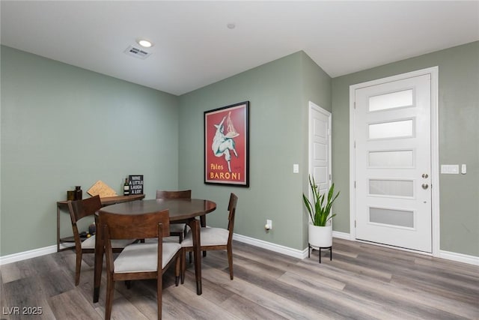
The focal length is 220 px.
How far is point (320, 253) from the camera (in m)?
2.727
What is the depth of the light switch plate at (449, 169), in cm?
272.9
